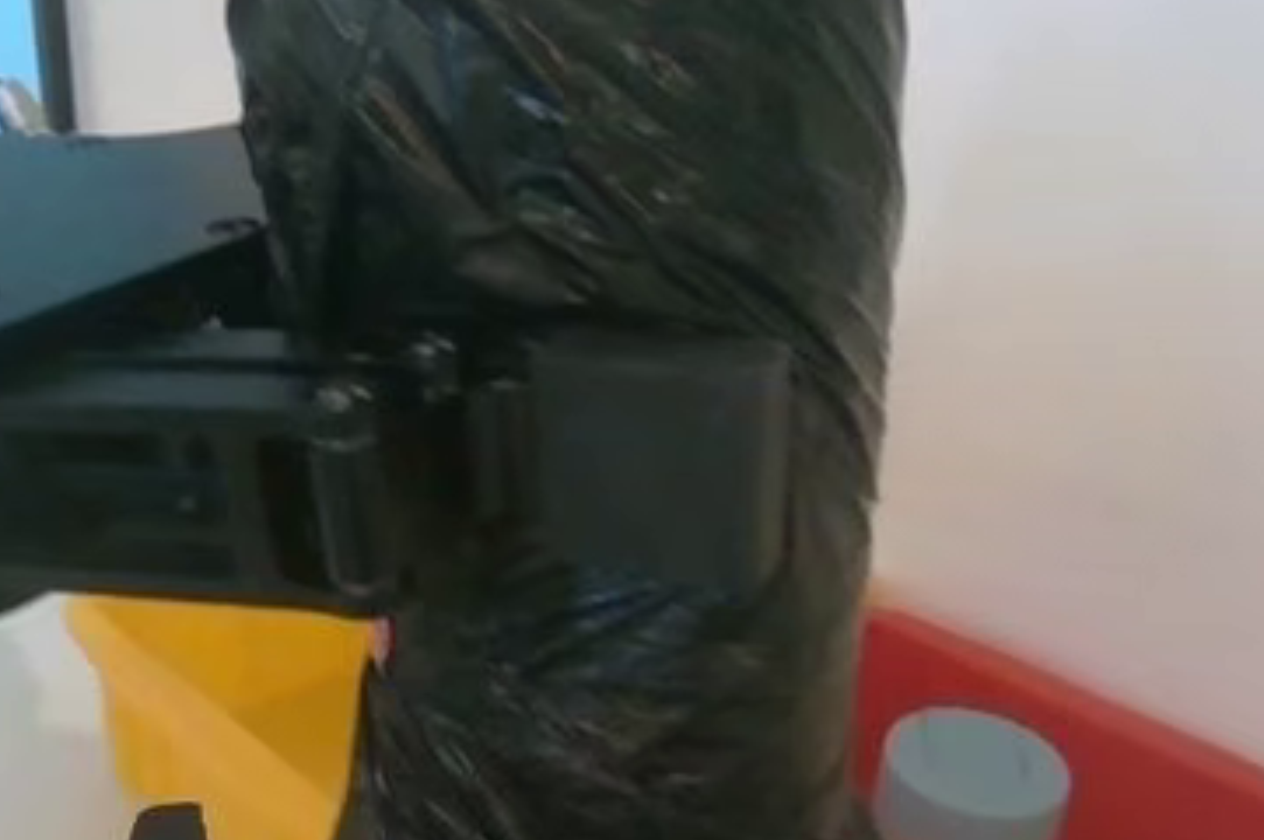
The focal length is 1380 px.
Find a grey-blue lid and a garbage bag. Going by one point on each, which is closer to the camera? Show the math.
Grey-blue lid: pixel (978, 785), depth ≈ 36.6 cm
Garbage bag: pixel (565, 26), depth ≈ 10.0 cm
Comparison: 10.0 < 36.6
Answer: garbage bag
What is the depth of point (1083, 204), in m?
0.41
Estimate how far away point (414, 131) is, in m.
0.11
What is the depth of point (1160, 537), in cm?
41.3
